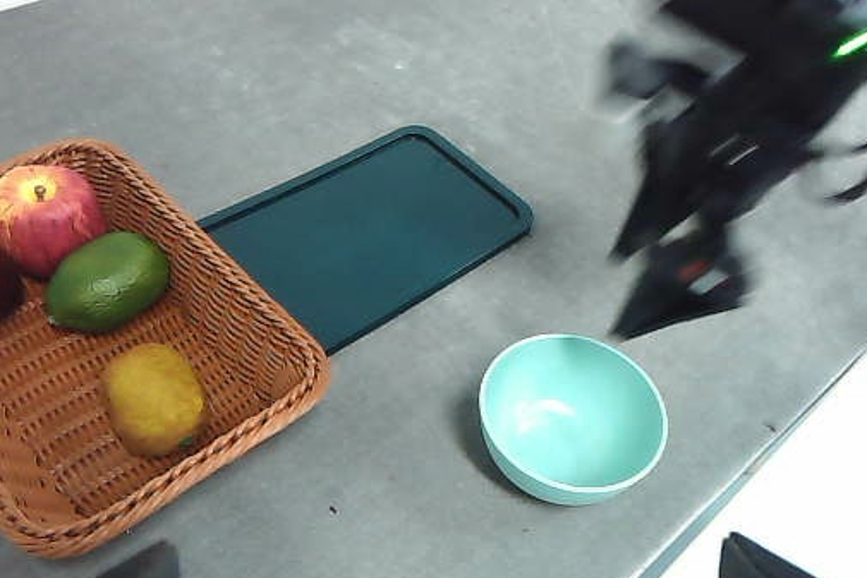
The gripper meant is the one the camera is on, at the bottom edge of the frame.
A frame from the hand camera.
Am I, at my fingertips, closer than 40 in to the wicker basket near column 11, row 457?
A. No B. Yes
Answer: B
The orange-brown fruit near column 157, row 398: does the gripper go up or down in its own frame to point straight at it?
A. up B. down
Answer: B
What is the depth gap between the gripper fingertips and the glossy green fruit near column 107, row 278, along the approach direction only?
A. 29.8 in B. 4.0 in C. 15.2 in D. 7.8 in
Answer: C
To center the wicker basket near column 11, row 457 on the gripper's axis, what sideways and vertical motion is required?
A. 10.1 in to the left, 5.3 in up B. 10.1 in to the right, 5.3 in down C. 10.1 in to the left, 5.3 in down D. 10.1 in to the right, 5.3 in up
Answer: C
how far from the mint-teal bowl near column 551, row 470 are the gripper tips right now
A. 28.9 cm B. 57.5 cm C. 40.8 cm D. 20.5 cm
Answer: C
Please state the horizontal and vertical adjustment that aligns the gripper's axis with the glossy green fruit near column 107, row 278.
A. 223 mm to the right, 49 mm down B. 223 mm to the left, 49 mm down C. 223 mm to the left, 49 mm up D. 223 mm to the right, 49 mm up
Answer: B
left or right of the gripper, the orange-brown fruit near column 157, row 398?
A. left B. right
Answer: A
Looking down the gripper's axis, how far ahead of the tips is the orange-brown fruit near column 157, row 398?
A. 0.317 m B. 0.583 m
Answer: A
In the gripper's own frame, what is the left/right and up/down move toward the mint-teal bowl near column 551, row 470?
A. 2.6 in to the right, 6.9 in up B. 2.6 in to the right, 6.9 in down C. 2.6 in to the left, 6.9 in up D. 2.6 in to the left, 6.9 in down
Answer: B
